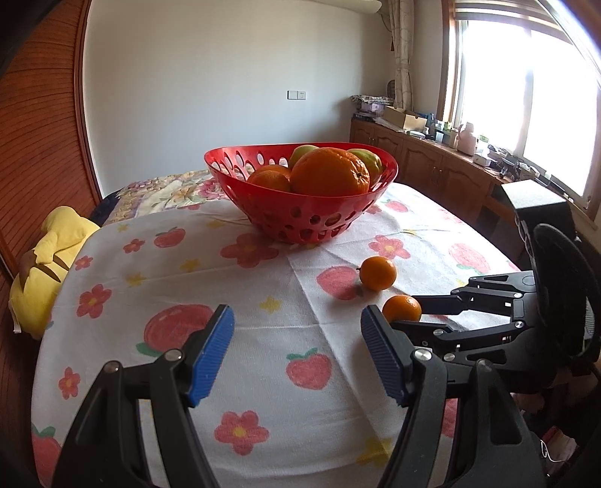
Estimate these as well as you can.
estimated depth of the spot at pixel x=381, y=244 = 291 millimeters
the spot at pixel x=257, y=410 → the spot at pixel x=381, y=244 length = 242 millimeters
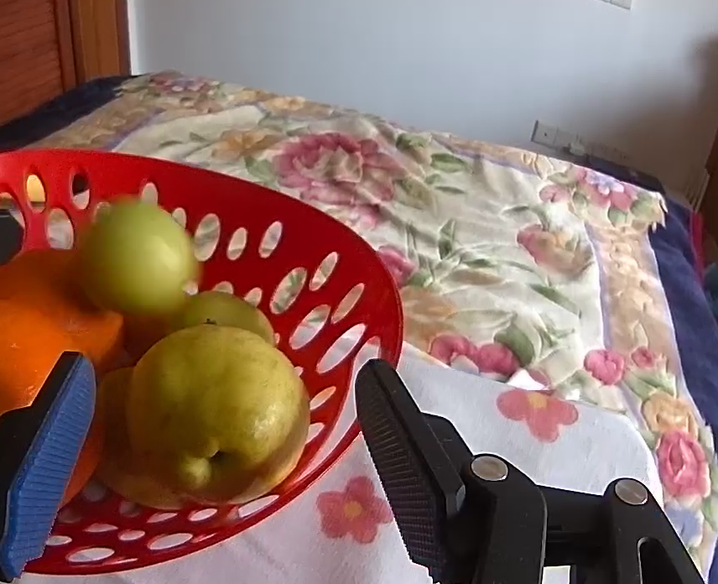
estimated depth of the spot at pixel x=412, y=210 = 951 millimeters
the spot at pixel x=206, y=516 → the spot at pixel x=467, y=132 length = 1941 millimeters
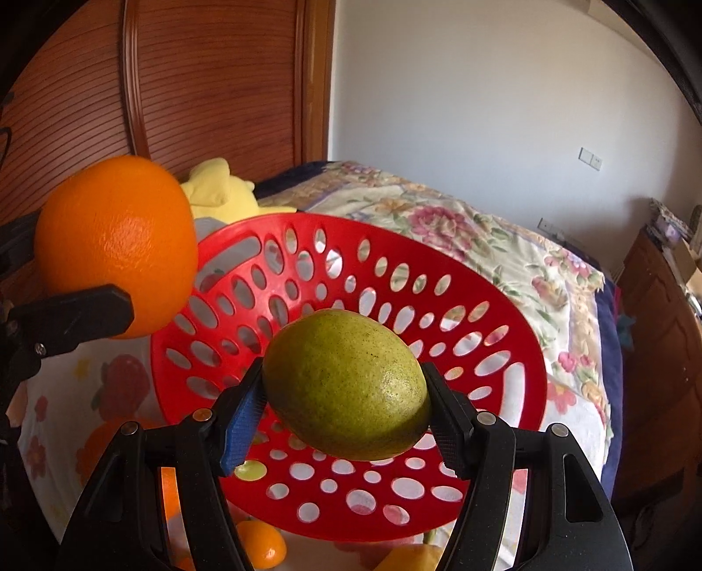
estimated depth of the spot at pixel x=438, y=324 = 222 millimeters
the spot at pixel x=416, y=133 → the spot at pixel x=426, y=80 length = 409 millimeters
